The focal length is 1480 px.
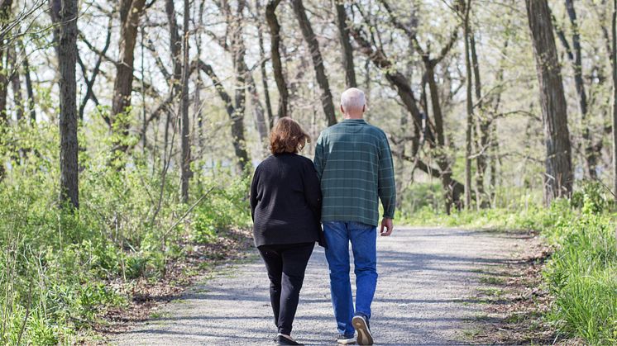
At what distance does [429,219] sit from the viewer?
36656 mm

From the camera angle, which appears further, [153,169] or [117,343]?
[153,169]

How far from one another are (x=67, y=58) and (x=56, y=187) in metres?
2.47

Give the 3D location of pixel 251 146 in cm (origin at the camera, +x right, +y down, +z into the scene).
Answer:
(-250, -117, 6525)

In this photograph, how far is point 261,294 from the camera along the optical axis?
15.9 m

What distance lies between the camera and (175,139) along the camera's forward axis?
32000 millimetres

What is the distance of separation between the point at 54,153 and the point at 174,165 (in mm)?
2055

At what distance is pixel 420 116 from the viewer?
163ft

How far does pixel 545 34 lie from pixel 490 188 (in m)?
7.01

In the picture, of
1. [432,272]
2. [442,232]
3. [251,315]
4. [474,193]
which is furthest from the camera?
[474,193]

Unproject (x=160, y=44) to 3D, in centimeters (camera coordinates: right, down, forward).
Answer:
(-322, -280, 3206)

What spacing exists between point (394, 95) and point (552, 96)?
36.1m

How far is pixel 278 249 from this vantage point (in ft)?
36.8

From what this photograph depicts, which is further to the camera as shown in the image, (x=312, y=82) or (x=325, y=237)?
(x=312, y=82)

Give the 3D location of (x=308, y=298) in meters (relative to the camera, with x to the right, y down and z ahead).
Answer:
(0.00, 1.30, 15.31)

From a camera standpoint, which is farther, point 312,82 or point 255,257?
point 312,82

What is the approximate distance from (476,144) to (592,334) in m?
38.9

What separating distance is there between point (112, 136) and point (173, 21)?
11.5ft

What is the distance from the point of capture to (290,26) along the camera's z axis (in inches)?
1877

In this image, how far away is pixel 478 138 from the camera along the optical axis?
40.7m

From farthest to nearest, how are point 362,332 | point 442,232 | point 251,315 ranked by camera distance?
point 442,232, point 251,315, point 362,332

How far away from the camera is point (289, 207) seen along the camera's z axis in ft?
36.3

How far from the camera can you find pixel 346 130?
11.4 m
